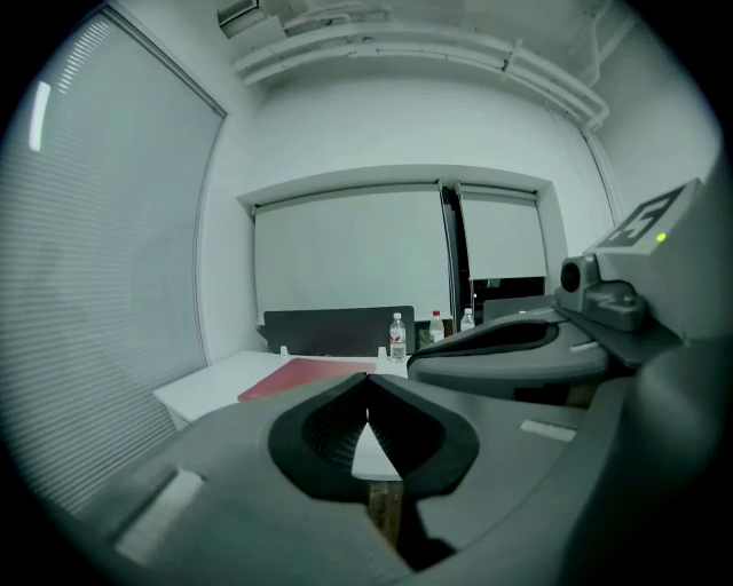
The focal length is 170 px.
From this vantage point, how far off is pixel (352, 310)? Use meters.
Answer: 0.825 m.
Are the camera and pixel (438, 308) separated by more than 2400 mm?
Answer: No.
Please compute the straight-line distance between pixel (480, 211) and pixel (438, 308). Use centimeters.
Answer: 72.3 cm.
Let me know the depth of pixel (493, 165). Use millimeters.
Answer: 775 mm.
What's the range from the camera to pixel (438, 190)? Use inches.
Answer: 37.6 in.
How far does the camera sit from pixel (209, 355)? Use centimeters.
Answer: 70.9 cm.
